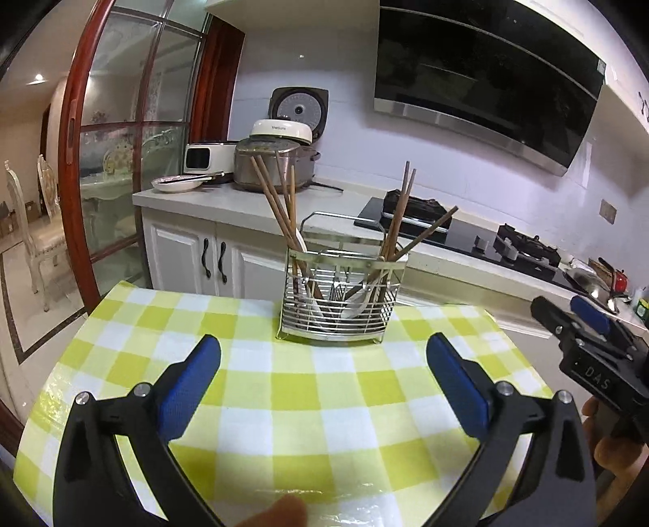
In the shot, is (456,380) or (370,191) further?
(370,191)

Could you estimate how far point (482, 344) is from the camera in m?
0.39

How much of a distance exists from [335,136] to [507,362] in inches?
40.52

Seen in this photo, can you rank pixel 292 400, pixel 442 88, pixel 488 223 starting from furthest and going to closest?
pixel 488 223 → pixel 442 88 → pixel 292 400

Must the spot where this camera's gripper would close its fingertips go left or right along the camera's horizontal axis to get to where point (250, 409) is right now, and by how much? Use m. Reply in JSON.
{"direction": "left", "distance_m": 0.083}

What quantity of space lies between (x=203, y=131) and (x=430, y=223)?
115.4 cm

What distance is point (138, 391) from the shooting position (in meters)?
0.06

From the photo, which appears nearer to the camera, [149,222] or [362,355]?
[362,355]

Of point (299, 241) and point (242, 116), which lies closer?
point (299, 241)

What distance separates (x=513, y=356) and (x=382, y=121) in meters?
0.97

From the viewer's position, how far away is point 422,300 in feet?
1.87

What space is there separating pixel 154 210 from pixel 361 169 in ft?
2.75

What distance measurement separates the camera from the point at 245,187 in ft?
2.61

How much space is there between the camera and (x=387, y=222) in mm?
644

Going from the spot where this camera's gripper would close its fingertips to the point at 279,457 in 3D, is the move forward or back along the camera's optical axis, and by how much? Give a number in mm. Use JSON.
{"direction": "forward", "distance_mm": 64}

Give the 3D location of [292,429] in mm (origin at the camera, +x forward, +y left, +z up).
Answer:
(228, 34, -175)

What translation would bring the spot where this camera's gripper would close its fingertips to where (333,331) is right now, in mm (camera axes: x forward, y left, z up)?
(215, -14, -56)

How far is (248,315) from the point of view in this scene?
392 mm

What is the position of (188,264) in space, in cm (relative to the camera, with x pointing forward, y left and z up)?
(74.3, 44.9, 0.7)

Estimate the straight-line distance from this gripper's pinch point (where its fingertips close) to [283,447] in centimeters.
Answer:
17.3

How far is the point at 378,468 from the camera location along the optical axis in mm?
192

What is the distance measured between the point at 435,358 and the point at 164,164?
128.4 centimetres

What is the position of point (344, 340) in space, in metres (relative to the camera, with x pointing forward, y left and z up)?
(0.346, -0.030, -0.105)

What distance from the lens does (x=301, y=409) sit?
10.00 inches

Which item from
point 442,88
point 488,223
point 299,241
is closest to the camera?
point 299,241

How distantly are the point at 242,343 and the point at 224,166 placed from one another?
75.6 cm

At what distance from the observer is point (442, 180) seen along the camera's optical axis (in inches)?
37.08
